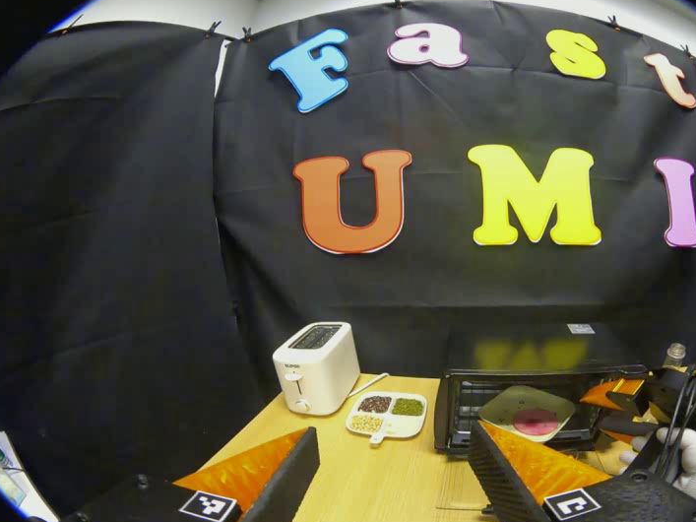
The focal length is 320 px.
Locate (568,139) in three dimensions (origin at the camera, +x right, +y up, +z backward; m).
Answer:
(0.527, 0.375, -0.594)

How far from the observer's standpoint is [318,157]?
79.0 cm

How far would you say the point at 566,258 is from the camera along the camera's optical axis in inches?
24.30

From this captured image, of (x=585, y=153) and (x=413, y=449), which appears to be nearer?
(x=413, y=449)

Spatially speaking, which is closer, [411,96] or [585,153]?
[585,153]

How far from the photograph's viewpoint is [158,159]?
0.649 meters

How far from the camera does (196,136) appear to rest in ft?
2.422

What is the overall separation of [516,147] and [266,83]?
736 mm

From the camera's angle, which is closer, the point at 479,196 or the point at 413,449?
the point at 413,449

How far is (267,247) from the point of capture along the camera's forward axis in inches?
32.24

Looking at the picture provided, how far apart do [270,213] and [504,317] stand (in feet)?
2.175

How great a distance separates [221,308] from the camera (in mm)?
796

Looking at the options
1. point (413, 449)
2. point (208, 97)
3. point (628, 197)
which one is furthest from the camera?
point (208, 97)

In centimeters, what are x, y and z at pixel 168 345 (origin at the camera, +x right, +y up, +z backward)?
(-44.9, -21.2, -65.7)

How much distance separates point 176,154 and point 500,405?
3.160ft

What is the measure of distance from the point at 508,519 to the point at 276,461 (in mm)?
92

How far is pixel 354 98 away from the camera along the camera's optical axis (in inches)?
29.98

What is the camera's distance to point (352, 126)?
2.529ft

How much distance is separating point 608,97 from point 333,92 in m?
0.774

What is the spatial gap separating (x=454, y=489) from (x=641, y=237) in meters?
0.781

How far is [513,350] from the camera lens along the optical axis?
41.3 cm

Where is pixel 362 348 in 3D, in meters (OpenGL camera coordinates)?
(0.035, -0.257, -0.790)

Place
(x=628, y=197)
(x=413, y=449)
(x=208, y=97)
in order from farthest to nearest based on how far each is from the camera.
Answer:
(x=208, y=97) > (x=628, y=197) > (x=413, y=449)
